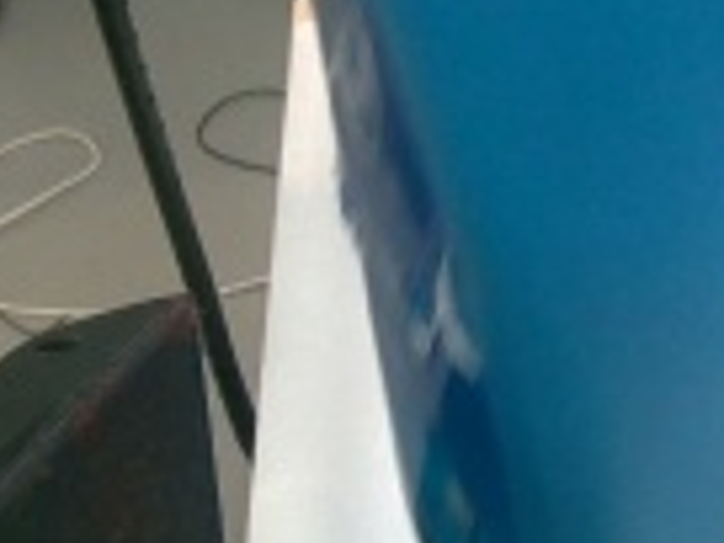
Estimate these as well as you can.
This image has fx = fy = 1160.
In this picture, how far from the camera is point (215, 178)? (in cm) A rough figure will do. Spell it out.

Two hundred seven centimetres.

Which is the more distant of point (103, 295) and point (18, 7)?

Point (18, 7).

I'm trying to tell which is farther from the camera, point (135, 396) or point (2, 82).

Point (2, 82).

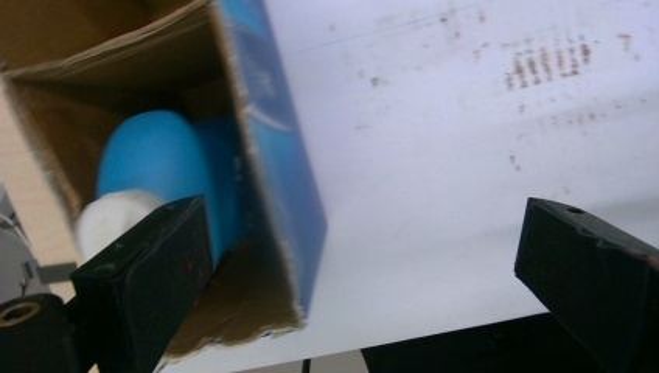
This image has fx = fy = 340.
In this picture, how far from the camera is point (440, 207)? (in cm) A rough figure will do. Spell it out.

Thirty-four centimetres.

Which is the more distant of point (532, 347) and point (415, 48)?

Point (532, 347).

